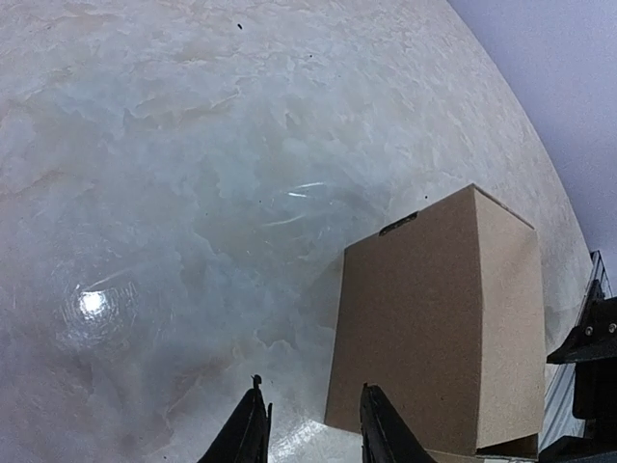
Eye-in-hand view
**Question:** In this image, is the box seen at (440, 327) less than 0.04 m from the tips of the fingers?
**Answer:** No.

